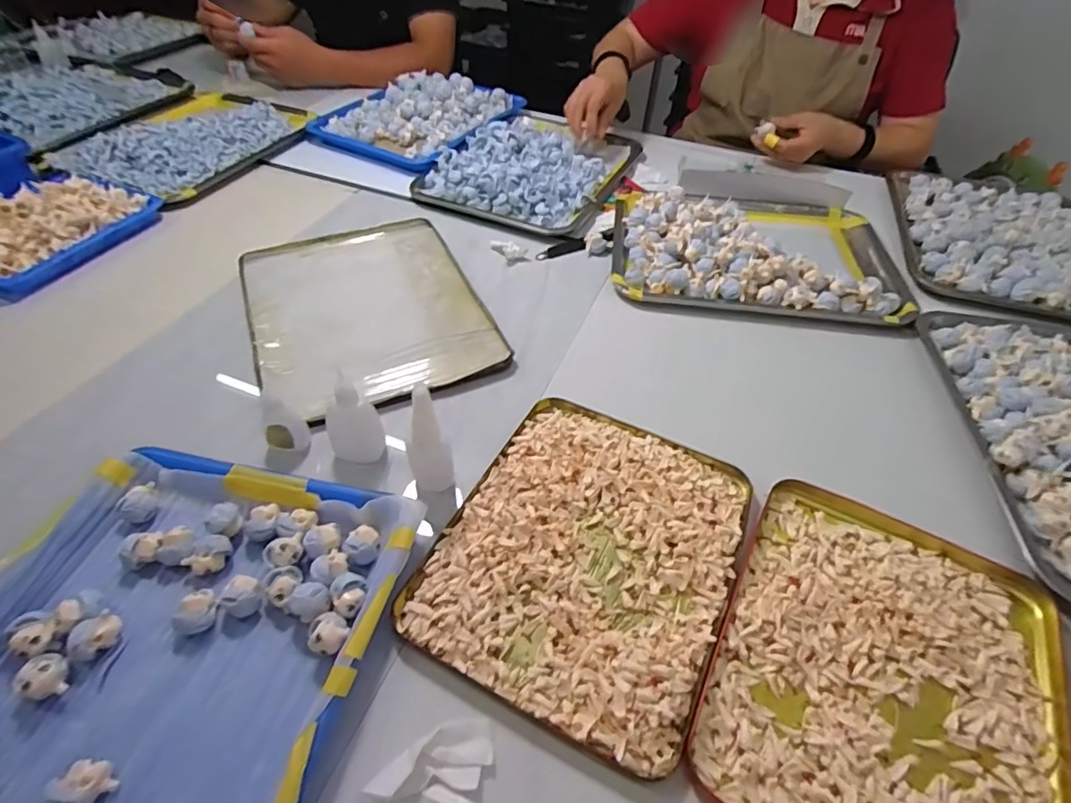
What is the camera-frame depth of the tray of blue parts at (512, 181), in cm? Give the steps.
Opposite edges: (410, 195), (642, 149)
Physical size across the view ≈ 36.7 cm
Size in the image = √((642 - 410)² + (195 - 149)²) = 237 px
Focal length ≈ 540 px
Depth = focal length × physical size / size in the image = 540 × 36.7 / 237 = 83.6 cm
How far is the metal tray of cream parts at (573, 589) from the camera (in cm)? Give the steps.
Opposite edges: (406, 584), (684, 746)
Physical size across the view ≈ 23.9 cm
Size in the image = √((684 - 406)² + (746 - 584)²) = 322 px
Depth = focal length × physical size / size in the image = 540 × 23.9 / 322 = 40.1 cm
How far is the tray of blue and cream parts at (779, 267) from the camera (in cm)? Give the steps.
Opposite edges: (610, 252), (905, 283)
Physical size across the view ≈ 37.5 cm
Size in the image = √((905 - 610)² + (283 - 252)²) = 297 px
Depth = focal length × physical size / size in the image = 540 × 37.5 / 297 = 68.2 cm
